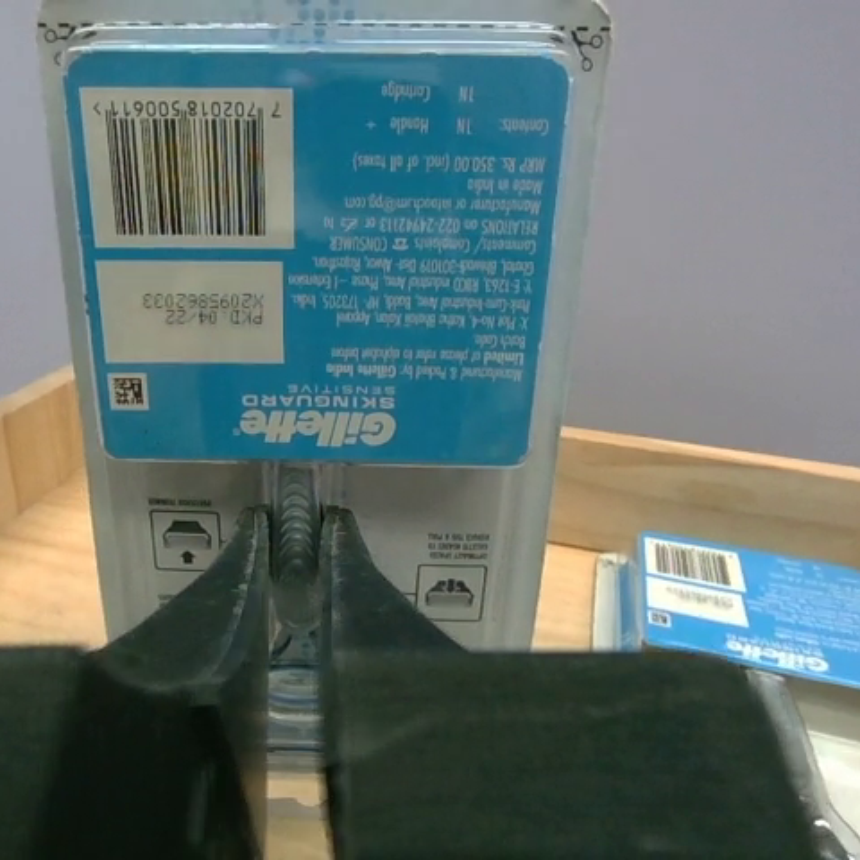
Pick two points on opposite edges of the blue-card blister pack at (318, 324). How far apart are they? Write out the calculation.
Actual size: about 8.4 cm
Edge pixels: (70, 324), (570, 324)
Size in the image = 570 - 70 = 500 px
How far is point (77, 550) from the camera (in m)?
0.307
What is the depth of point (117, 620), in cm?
15.3
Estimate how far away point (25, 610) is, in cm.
27.2
